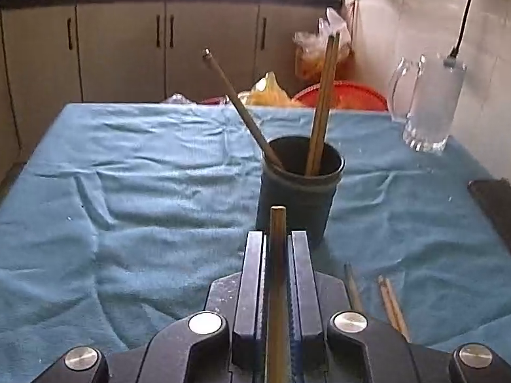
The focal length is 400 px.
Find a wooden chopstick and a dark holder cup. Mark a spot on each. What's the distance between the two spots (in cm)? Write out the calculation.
Wooden chopstick: pixel (246, 112), depth ~ 34.2 cm
Dark holder cup: pixel (307, 198), depth ~ 37.4 cm
Offset in the image plane ~ 9.5 cm
Depth offset = 37.4 - 34.2 = 3.2 cm
Straight-line distance = sqrt(offset in the image plane**2 + depth offset**2) = sqrt(9.5**2 + 3.2**2) = 10.0 cm
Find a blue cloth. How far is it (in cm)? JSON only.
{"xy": [133, 204], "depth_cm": 44.8}
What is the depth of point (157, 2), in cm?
144.5
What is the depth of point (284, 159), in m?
0.42
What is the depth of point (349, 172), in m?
0.57
